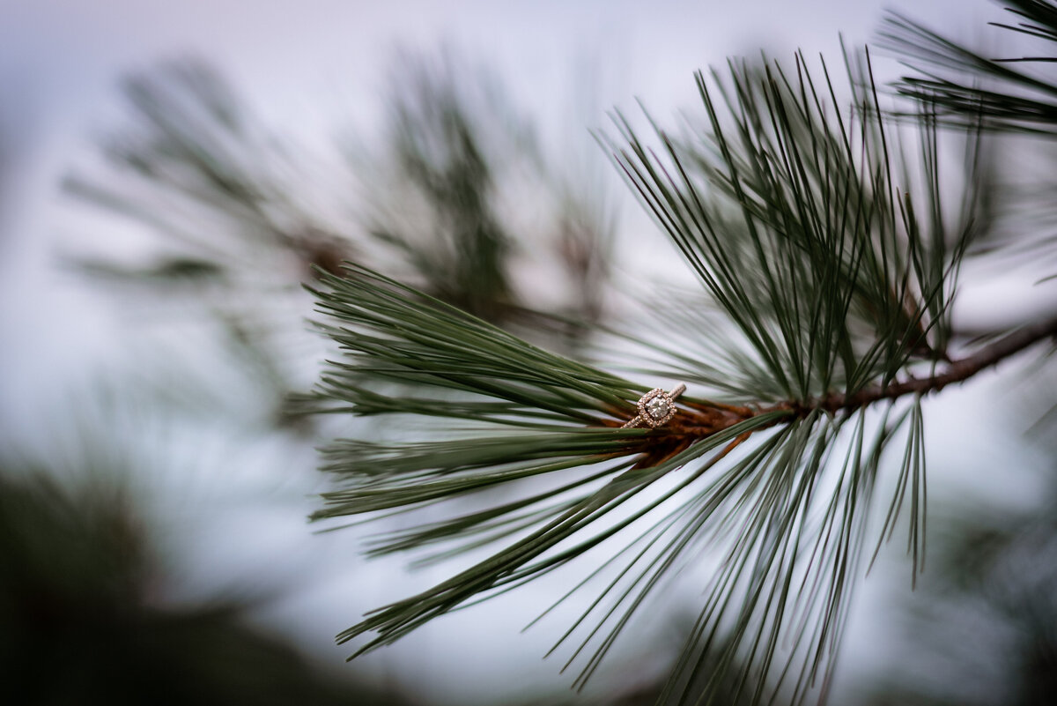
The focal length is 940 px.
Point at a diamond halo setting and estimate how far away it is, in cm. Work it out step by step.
Position in the image: (655, 408)
Endpoints: (622, 428), (685, 386)
Span in the image = √((685 − 622)² + (428 − 386)²) = 76 px
Actual span ≈ 1.8 cm
Distance = focal length × actual span ÷ span in the image = 940 × 1.8 ÷ 76 = 22.3 cm
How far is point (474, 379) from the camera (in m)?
0.21
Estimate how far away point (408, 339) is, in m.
0.21
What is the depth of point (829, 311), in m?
0.22
